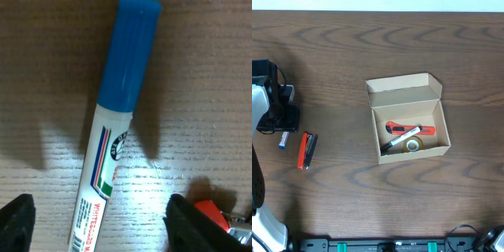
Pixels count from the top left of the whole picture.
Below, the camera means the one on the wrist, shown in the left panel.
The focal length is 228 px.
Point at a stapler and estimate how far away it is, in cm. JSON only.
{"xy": [229, 220], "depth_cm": 11.0}
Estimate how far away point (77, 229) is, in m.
0.110
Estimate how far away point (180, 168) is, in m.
0.112
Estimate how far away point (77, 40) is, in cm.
8.9
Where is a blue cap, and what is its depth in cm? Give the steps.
Position in the image: (129, 59)
Endpoints: (109, 50), (147, 58)
Span in pixels = sqrt((147 - 109)^2 + (58 - 50)^2) = 39 px
True span ≈ 1.4 cm
Depth = focal length * true span / span in pixels = 228 * 1.4 / 39 = 8.2 cm
